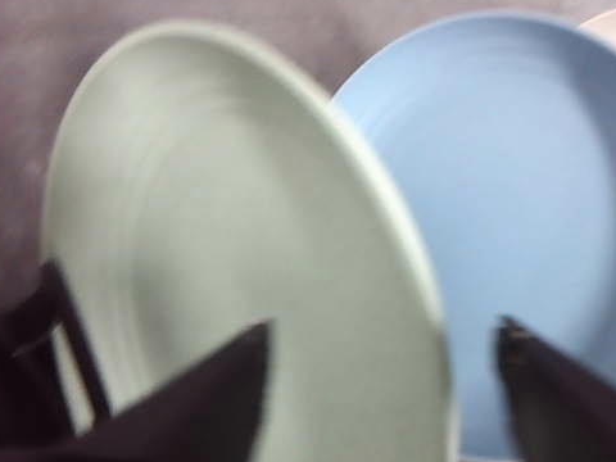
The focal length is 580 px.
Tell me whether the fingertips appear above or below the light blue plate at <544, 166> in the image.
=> Below
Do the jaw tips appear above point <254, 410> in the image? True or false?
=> True
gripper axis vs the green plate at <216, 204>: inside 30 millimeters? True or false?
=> False
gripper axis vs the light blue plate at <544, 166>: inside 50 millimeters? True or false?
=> False
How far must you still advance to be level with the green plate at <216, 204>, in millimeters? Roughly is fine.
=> Approx. 69 millimeters
